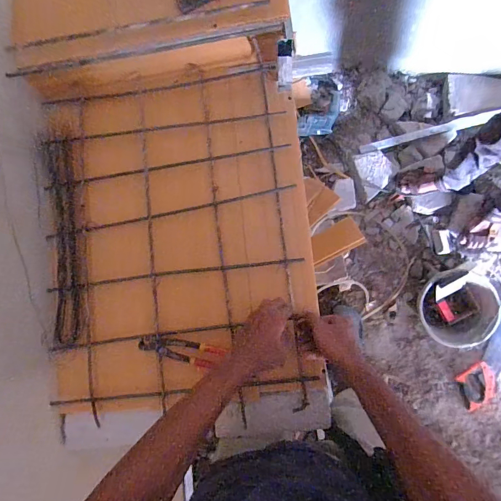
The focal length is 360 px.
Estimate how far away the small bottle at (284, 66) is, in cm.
69.3
